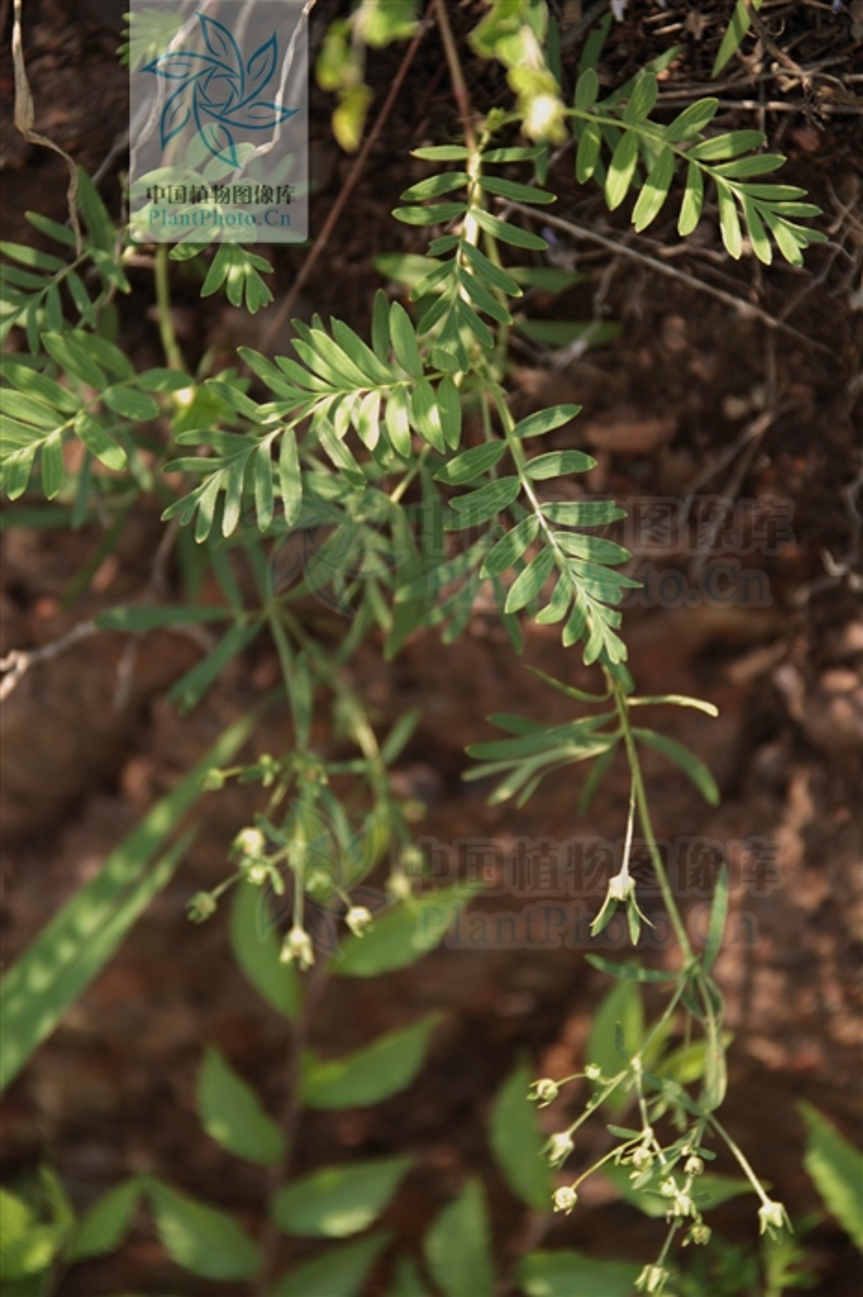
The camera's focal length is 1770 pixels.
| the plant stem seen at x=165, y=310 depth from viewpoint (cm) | 33.8 |
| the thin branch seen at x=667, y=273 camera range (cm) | 33.5 |
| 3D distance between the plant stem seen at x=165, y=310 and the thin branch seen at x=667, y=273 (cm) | 9.6 |
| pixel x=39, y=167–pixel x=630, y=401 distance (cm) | 12.6 |
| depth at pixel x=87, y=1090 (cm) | 43.9 |
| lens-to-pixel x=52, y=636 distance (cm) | 40.1 |
